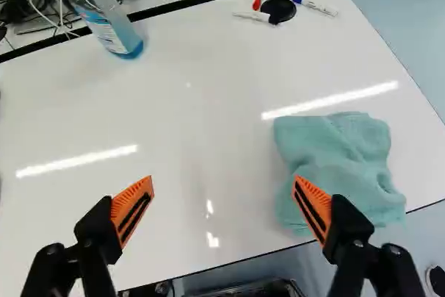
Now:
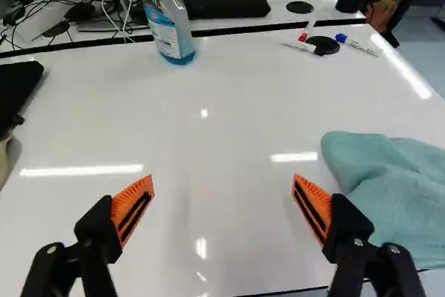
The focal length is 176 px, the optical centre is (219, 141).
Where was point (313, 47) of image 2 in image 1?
[267, 16]
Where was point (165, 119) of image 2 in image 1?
[125, 125]
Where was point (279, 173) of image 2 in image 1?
[235, 163]
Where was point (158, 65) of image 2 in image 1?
[109, 62]
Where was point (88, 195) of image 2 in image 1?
[72, 210]
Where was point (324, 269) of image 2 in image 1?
[272, 238]
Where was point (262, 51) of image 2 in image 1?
[215, 27]
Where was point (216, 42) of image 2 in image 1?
[165, 23]
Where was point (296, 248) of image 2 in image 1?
[250, 225]
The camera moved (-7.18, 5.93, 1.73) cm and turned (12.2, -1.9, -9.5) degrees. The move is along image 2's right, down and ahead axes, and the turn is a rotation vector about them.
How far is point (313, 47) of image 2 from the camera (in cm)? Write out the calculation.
Match in image 1: (267, 16)
Lens distortion: small
With the camera's turn undone = (267, 16) rotated by (-12.2, 1.9, 9.5) degrees = (283, 73)
Shift in x = 283 − 313 = -30 px
Pixels from centre = 283 − 219 = 64 px
Depth = (focal length × move right − pixels from centre × move ahead) ÷ shift = (176 × (-7.18) − 64 × 1.73) ÷ (-30) = (-1263.68 − 110.72) ÷ (-30) = -1374.4 ÷ (-30) = 45.8 cm
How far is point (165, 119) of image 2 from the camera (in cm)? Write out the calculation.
Match in image 1: (125, 125)
Lens distortion: small
With the camera's turn undone = (125, 125) rotated by (-12.2, 1.9, 9.5) degrees = (134, 148)
Shift in x = 134 − 165 = -31 px
Pixels from centre = 134 − 219 = -85 px
Depth = (focal length × move right − pixels from centre × move ahead) ÷ shift = (176 × (-7.18) − (-85) × 1.73) ÷ (-31) = (-1263.68 − (-147.05)) ÷ (-31) = -1116.63 ÷ (-31) = 36.0 cm
